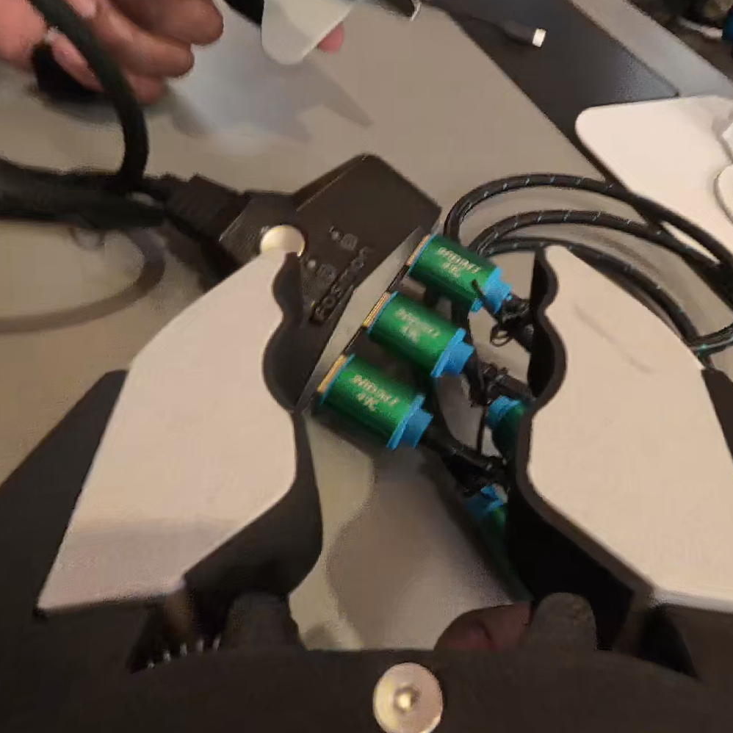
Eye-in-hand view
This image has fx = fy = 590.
point (142, 130) distance from lens (cm)	18.2
more distant: point (436, 557) or point (666, 71)	point (666, 71)
point (44, 305) depth value (cm)	21.0
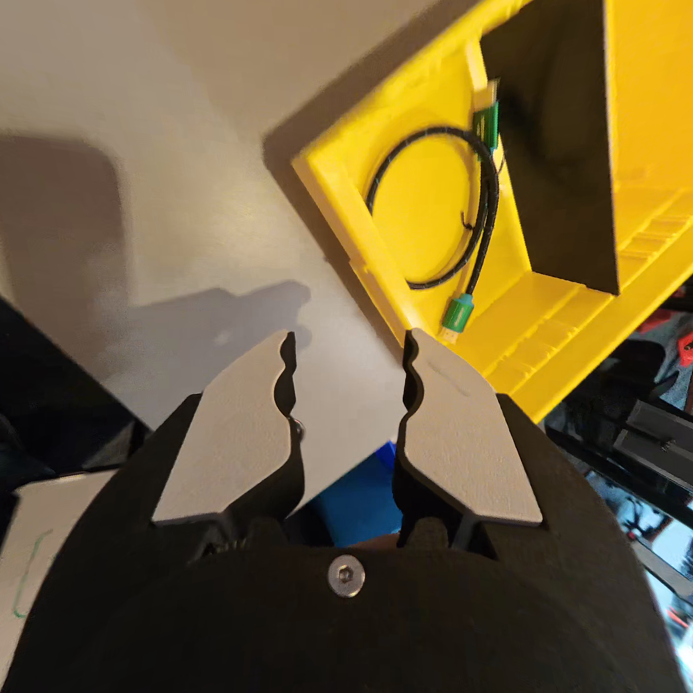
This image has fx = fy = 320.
point (508, 365) distance from lens (cm)	25.5
more distant: point (123, 349) or point (151, 118)	point (123, 349)
point (592, 259) depth value (cm)	24.2
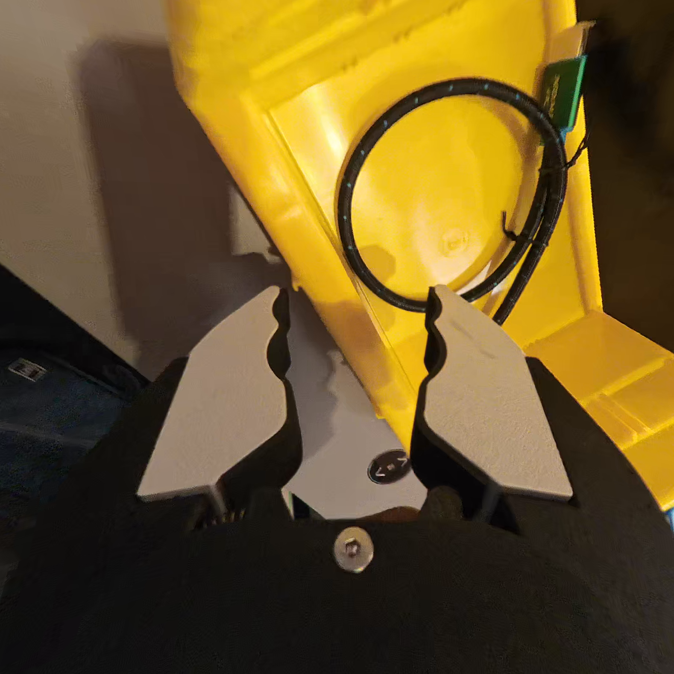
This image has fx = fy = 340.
point (303, 260) distance from lens (cm)	12.2
more distant: point (581, 309) or point (159, 90)	point (581, 309)
point (121, 46) depth value (cm)	11.9
